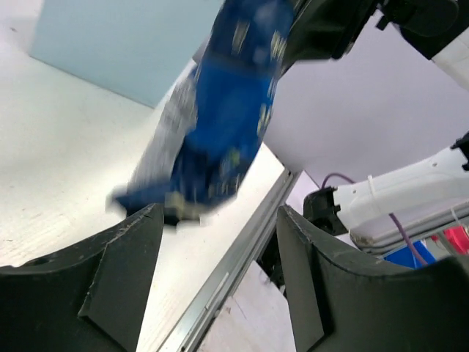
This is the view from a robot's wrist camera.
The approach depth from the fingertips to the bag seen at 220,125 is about 2in.
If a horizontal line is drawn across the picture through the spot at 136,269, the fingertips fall above it.
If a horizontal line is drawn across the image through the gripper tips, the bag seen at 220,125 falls above it.
